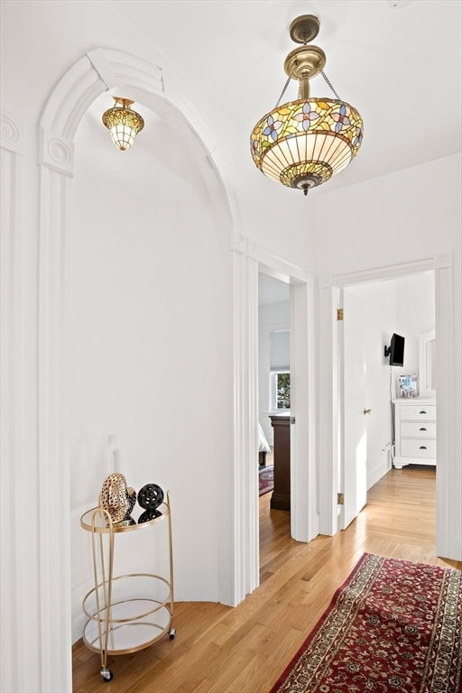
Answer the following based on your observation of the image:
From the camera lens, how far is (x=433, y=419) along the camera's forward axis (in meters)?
5.76

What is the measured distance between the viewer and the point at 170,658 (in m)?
1.97

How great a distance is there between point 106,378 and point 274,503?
259cm

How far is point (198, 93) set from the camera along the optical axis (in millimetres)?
2260

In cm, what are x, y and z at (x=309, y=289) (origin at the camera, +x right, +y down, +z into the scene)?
(66, -48, 355)

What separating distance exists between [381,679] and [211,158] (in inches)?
104

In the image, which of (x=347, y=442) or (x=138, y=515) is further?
(x=347, y=442)

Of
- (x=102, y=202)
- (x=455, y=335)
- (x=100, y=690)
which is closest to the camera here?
(x=100, y=690)

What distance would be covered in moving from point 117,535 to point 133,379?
2.71 feet

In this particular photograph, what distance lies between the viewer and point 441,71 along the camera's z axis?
219cm

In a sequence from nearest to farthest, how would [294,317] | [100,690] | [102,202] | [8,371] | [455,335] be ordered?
[8,371] < [100,690] < [102,202] < [455,335] < [294,317]

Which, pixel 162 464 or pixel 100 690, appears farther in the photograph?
pixel 162 464

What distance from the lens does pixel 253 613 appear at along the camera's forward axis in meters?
2.34

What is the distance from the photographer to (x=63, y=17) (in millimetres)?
1540

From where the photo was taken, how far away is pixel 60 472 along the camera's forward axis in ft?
4.86

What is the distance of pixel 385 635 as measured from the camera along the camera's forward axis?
214 cm

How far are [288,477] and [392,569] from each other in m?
1.40

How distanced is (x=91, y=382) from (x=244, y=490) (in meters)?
1.11

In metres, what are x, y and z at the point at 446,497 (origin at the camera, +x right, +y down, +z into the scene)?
(1.54, 1.08, 3.02)

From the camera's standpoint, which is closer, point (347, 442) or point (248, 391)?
point (248, 391)

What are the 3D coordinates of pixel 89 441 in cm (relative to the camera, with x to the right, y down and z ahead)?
(-72, 49, 217)

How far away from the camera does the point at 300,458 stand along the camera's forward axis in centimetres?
345

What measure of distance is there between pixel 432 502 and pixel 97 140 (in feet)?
14.4
